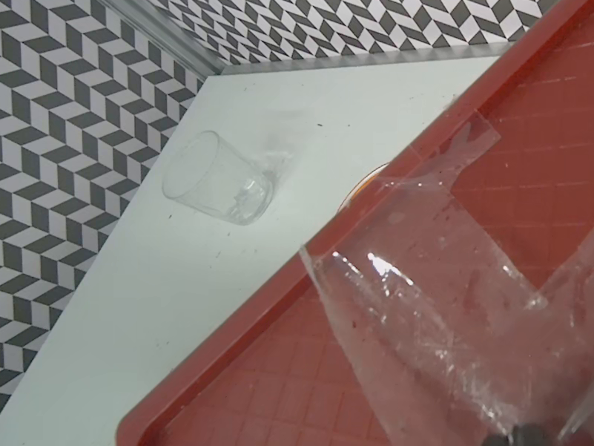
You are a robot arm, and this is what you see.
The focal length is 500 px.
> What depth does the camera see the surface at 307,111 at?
Roughly 68.0 centimeters
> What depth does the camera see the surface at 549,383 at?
Roughly 10.4 centimeters
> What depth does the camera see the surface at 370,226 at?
Roughly 15.1 centimeters
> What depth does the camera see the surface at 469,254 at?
Roughly 13.0 centimeters
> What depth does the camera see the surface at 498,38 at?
Roughly 48.4 centimeters
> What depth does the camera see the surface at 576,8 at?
Roughly 13.9 centimeters
